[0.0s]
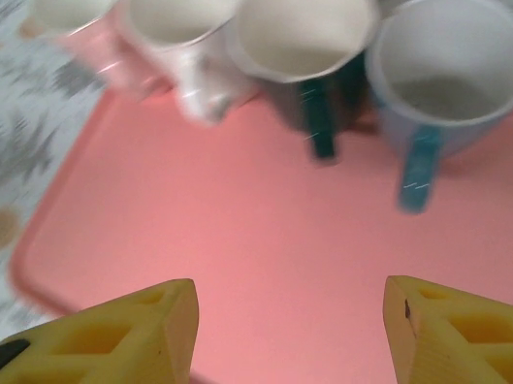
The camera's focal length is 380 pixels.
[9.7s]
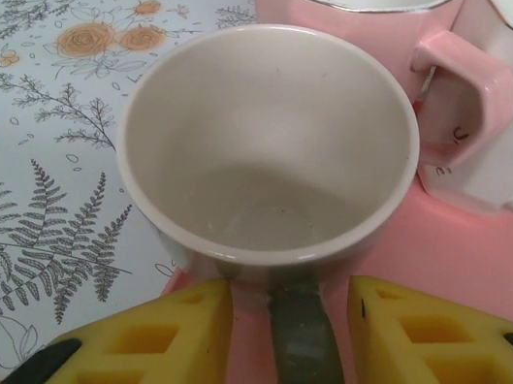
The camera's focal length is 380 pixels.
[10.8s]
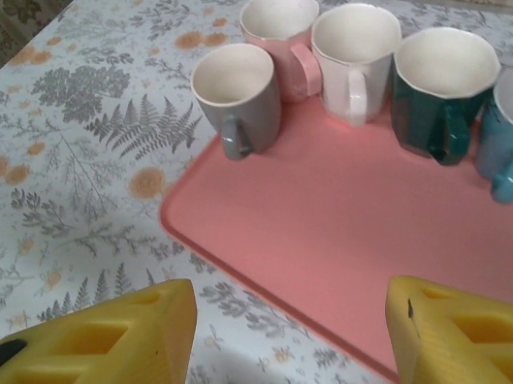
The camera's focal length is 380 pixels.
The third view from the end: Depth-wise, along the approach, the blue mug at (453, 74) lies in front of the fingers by 18.0 cm.
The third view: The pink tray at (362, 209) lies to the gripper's right.
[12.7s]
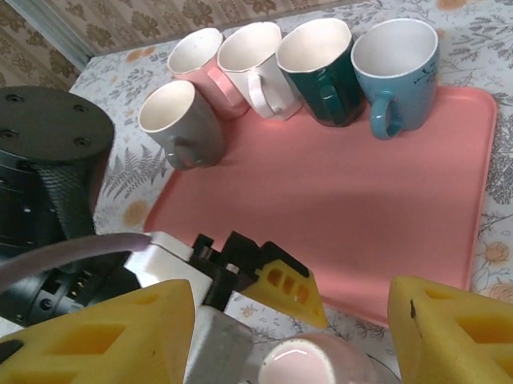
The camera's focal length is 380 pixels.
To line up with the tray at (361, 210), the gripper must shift right.
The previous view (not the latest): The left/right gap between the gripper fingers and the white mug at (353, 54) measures 7.1 cm right.
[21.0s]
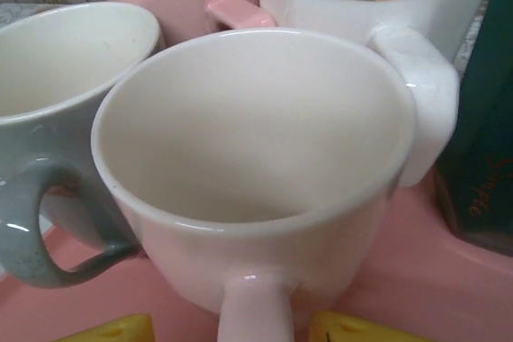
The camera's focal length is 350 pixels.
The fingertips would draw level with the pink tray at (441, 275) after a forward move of 5.7 cm.
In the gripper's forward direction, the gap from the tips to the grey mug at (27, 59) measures 9.0 cm.
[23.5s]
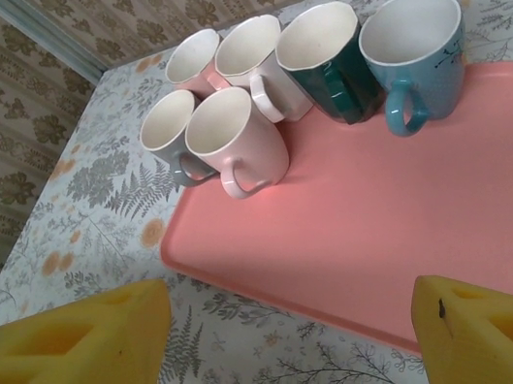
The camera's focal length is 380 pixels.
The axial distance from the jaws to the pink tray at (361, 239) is 21.0 cm.
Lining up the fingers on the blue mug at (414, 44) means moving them 11.9 cm right and 1.3 cm up.
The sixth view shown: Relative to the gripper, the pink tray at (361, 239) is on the right.
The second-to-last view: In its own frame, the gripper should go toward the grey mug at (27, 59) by 8.6 cm left and 6.1 cm up.
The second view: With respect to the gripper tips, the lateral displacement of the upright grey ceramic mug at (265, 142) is 0.9 cm left.
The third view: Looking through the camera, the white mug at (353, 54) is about 38.9 cm away.
